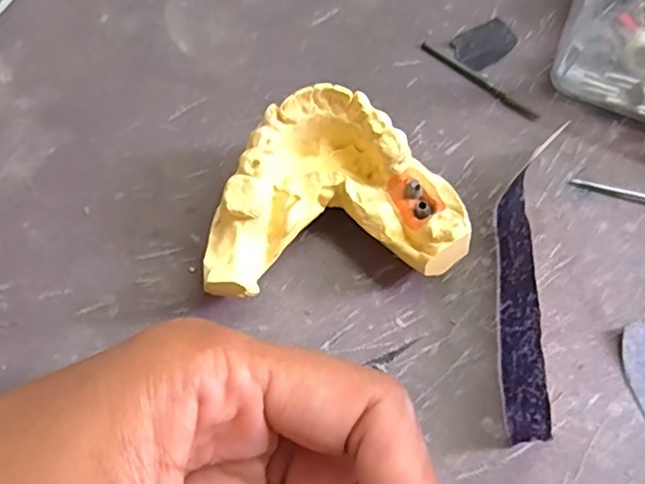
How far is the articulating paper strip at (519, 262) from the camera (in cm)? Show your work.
Edges: (538, 147), (519, 444)
Actual size across the line of sight ≈ 8.9 cm
Size in the image = √((538 - 519)² + (444 - 147)²) = 298 px
Focal length ≈ 570 px
Distance = focal length · actual size / size in the image = 570 · 8.9 / 298 = 17.0 cm
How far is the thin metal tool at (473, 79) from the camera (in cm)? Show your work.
Edges: (422, 42), (536, 118)
Actual size across the line of sight ≈ 4.9 cm
Size in the image = √((536 - 422)² + (118 - 42)²) = 137 px
Distance = focal length · actual size / size in the image = 570 · 4.9 / 137 = 20.4 cm
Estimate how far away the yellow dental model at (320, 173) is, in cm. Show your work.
Edges: (210, 225), (470, 225)
Actual size across the line of sight ≈ 7.5 cm
Size in the image = 470 - 210 = 260 px
Distance = focal length · actual size / size in the image = 570 · 7.5 / 260 = 16.4 cm
